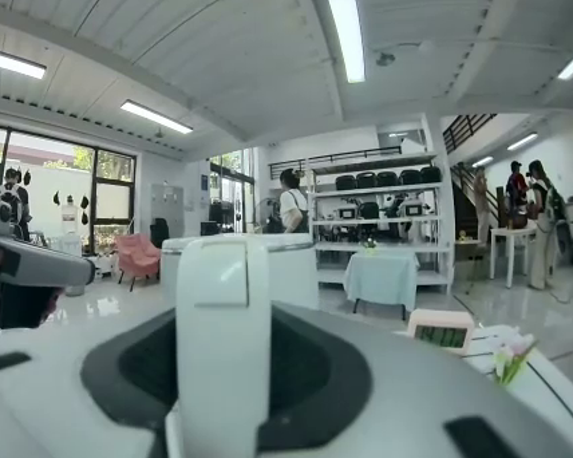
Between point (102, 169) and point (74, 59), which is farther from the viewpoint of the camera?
point (102, 169)

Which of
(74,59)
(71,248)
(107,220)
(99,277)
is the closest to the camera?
(74,59)

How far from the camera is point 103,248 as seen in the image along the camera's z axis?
296.5 cm

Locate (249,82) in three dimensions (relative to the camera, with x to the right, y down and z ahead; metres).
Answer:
(-0.388, -1.884, 2.181)

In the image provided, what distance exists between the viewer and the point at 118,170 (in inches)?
121.80

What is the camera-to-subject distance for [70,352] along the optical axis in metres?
0.94

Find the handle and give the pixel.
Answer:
(216, 383)

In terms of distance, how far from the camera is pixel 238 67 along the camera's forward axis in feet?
6.13

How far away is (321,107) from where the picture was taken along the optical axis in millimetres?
3009

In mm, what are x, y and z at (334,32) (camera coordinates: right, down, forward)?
(586, -1840, 1476)

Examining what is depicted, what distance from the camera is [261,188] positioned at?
6.35 metres

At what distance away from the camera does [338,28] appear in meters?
1.17

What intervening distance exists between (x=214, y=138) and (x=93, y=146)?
253.3cm

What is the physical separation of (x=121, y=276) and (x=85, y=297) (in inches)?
34.24

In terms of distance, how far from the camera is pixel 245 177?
19.628 feet

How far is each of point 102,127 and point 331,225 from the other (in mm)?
4742

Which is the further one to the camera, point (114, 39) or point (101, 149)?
point (101, 149)

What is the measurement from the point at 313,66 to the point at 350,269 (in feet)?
7.72
